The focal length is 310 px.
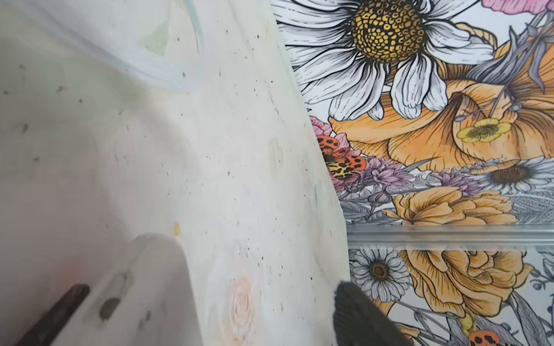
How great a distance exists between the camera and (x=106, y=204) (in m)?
0.110

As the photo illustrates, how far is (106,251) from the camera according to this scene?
4.30 inches

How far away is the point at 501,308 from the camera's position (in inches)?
30.64

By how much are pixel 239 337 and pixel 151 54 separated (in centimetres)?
16.8

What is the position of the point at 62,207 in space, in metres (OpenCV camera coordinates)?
(-0.069, 0.011, 0.092)

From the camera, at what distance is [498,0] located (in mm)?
381

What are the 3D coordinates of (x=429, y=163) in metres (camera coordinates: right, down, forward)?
(0.270, -0.024, 0.645)

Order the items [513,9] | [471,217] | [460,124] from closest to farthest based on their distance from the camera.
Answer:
[513,9]
[460,124]
[471,217]

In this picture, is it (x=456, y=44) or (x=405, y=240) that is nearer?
(x=456, y=44)

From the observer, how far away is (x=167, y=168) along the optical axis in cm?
14.7

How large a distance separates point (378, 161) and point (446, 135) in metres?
0.118

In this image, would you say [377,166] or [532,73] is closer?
[532,73]

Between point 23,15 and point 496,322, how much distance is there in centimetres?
90.6

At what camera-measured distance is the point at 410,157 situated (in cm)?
63.4

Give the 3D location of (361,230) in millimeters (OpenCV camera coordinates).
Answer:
(203, 127, 887)

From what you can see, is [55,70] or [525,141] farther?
[525,141]

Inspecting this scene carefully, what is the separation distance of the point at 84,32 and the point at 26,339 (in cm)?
9.3

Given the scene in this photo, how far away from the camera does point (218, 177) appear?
0.657 ft

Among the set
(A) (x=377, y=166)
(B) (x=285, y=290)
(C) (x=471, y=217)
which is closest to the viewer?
(B) (x=285, y=290)

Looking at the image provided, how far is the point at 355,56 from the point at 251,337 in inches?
14.07

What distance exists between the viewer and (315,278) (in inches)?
17.19

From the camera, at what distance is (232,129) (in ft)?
0.745

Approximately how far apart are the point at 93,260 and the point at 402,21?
42.1cm
